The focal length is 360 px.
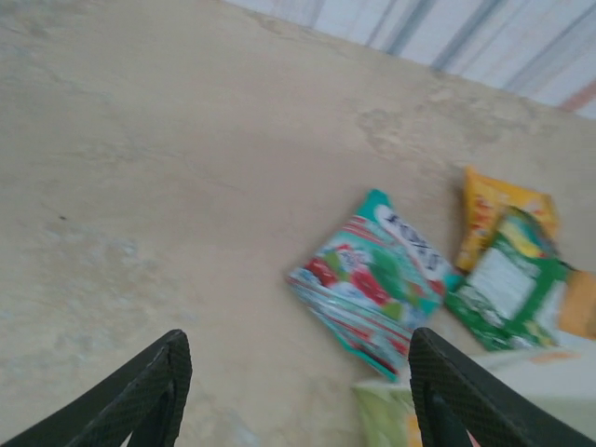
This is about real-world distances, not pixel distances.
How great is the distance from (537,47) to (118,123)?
1.885 feet

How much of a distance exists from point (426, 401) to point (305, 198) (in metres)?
0.31

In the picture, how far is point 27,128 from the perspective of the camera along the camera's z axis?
322 mm

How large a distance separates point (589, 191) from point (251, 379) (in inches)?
22.97

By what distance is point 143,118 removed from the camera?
0.36 metres

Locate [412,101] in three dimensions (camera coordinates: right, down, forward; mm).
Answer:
(165, -167, 507)

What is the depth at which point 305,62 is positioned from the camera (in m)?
0.47

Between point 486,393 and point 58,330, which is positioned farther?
point 58,330

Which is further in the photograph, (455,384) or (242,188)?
(242,188)

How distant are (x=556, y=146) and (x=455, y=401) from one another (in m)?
0.66

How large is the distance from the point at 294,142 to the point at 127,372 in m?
0.36

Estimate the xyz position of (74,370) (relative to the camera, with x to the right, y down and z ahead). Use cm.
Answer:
(-16.0, 10.9, 26.2)

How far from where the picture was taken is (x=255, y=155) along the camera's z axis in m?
0.39

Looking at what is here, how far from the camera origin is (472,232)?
41.7cm

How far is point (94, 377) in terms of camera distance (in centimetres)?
26.4

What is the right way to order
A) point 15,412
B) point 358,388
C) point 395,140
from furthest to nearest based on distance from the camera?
point 395,140 > point 358,388 > point 15,412

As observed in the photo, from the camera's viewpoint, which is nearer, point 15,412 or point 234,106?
point 15,412

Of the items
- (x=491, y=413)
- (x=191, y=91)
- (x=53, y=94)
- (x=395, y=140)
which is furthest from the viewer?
(x=395, y=140)

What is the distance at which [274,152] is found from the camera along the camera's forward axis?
1.305ft

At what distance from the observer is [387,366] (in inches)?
12.54

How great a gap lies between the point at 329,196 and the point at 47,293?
0.27 m

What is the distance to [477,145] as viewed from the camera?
1.690ft

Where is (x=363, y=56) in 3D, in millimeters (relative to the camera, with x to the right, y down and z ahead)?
(99, -235, 515)
